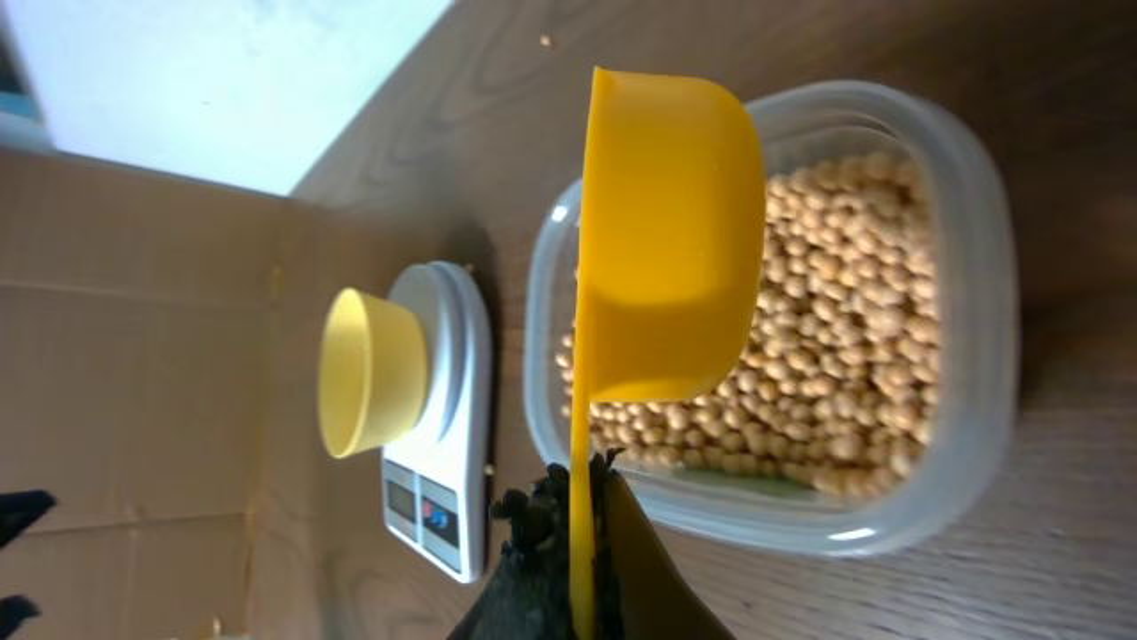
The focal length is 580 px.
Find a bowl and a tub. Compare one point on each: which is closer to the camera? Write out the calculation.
Bowl: at (370, 372), depth ≈ 36.1 cm
Tub: at (835, 304), depth ≈ 17.0 cm
Compare the depths: 17.0 < 36.1
Closer: tub
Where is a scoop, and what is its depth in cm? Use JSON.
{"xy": [667, 232], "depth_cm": 10.0}
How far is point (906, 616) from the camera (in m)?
0.181
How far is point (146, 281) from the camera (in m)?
0.984
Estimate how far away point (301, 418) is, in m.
0.837
